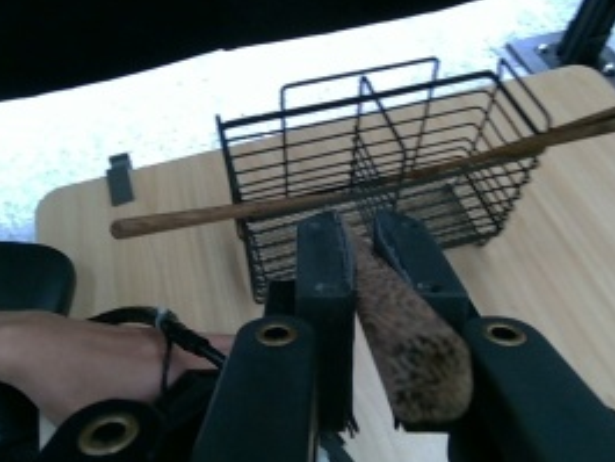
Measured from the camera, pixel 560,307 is 393 mm away.
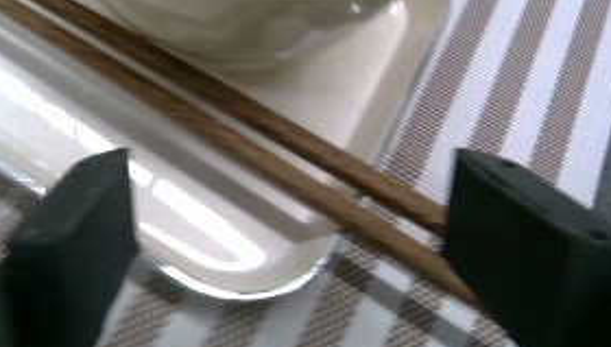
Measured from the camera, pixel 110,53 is 142 mm away.
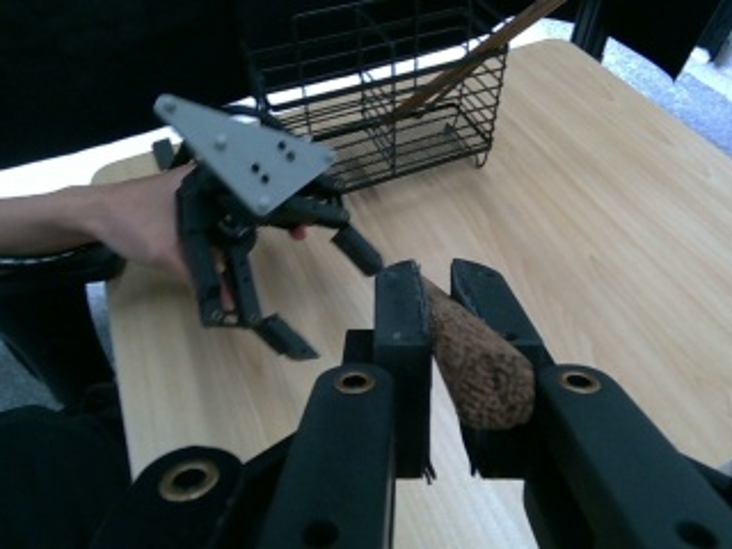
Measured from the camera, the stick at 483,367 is 74 mm away.
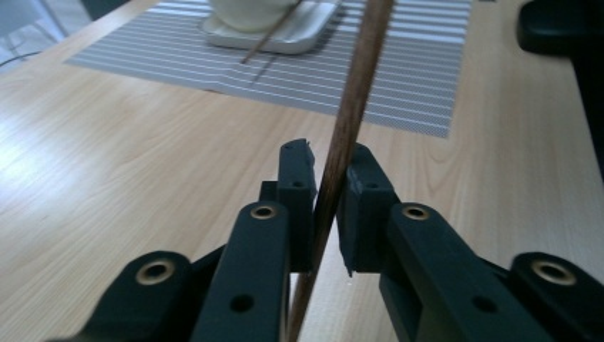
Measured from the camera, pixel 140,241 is 199 mm away.
